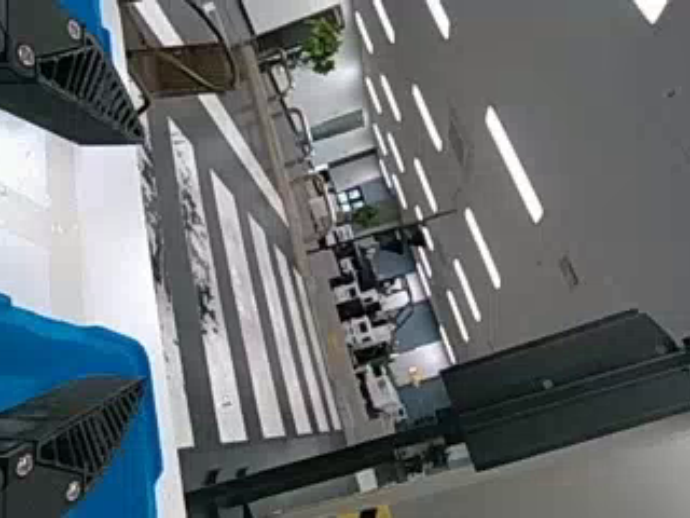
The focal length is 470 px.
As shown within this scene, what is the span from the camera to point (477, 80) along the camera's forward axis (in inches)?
192.70

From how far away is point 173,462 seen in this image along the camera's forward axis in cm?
55.0

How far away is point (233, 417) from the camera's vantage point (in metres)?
2.771

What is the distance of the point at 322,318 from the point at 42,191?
7.269 m

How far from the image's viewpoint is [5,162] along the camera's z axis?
1.395 feet

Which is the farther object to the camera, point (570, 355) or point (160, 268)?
point (160, 268)

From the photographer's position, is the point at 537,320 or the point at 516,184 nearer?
the point at 516,184

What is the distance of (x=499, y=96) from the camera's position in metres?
4.518

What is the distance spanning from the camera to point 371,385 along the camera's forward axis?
927.5cm

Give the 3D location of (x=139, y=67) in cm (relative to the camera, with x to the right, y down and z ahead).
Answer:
(-79.4, -73.7, 173.7)

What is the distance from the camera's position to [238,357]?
3.173 m

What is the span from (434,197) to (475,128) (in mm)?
1771

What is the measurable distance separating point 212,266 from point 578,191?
278.8 cm

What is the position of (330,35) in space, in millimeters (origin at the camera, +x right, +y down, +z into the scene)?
(-206, -3146, 6557)

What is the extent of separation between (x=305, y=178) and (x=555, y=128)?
433.7cm

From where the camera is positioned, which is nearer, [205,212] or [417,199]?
[205,212]

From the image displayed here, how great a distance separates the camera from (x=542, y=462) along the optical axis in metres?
2.200

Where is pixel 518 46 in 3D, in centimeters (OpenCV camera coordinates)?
(138.6, -170.9, 384.8)

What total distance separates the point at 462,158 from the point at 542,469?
464.7 cm

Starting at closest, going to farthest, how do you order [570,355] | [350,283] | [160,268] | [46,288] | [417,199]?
[46,288] → [570,355] → [160,268] → [417,199] → [350,283]

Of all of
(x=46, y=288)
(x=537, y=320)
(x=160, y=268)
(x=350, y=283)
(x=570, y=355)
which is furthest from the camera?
(x=350, y=283)

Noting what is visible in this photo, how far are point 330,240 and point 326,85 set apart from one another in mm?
2366

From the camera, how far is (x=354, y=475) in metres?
6.030
